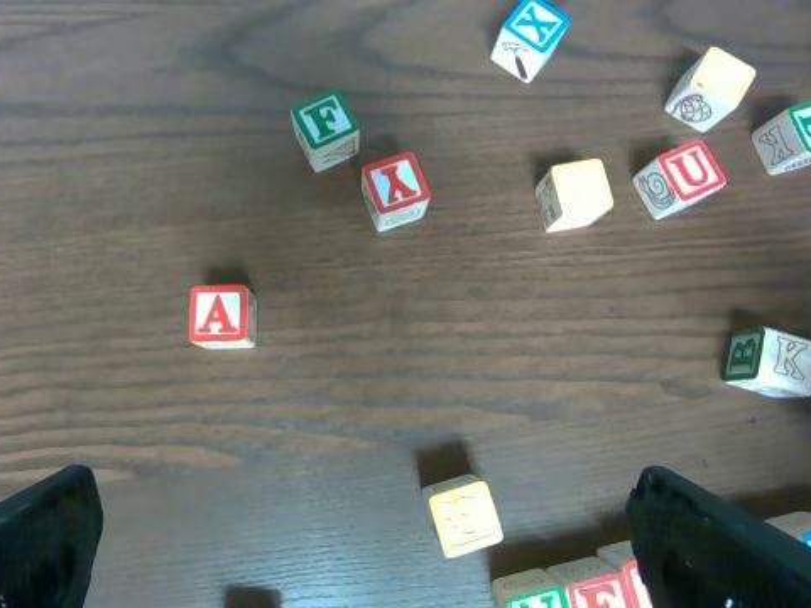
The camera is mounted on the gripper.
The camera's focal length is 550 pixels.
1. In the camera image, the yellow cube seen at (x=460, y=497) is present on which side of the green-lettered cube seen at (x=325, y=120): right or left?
right
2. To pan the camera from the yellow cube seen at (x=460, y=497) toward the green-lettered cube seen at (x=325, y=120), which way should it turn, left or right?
left
